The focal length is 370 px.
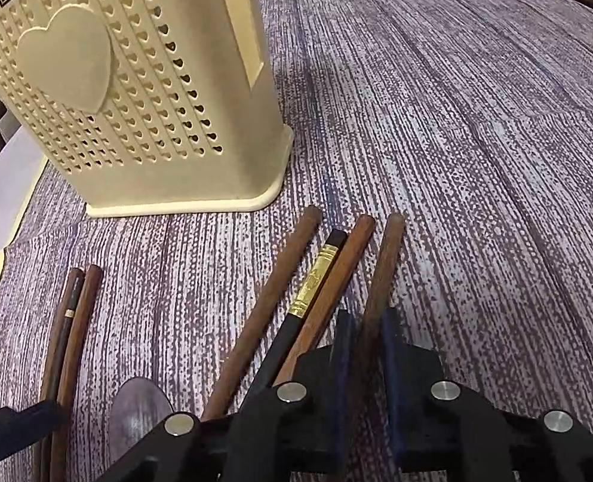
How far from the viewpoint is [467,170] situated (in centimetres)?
15.8

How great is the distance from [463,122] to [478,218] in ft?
0.221

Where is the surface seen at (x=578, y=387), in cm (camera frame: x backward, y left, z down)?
(-9.3, -9.5, 5.4)

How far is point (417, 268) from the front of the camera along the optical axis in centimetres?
13.8

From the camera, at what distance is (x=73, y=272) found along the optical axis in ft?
0.581

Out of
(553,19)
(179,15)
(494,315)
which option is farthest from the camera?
(553,19)

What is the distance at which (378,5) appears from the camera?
1.006ft

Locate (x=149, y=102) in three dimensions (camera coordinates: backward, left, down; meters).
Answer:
(-0.131, 0.060, -0.053)

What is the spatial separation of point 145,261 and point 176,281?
2.4 cm

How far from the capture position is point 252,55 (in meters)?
0.143

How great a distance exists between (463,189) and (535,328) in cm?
7.2

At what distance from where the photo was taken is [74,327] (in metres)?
0.157

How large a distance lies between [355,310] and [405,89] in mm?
143

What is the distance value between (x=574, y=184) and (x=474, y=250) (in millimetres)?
70

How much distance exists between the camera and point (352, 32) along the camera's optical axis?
27.2cm

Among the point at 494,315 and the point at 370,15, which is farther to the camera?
the point at 370,15

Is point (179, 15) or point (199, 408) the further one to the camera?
point (199, 408)

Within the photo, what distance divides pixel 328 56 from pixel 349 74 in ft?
0.120

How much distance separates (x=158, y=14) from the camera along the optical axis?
0.322 feet

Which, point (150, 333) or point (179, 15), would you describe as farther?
point (150, 333)

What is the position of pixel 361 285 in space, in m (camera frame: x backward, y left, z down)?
(-0.140, -0.025, 0.017)

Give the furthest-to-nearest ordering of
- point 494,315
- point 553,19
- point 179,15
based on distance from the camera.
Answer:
point 553,19
point 494,315
point 179,15

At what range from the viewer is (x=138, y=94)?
0.419ft
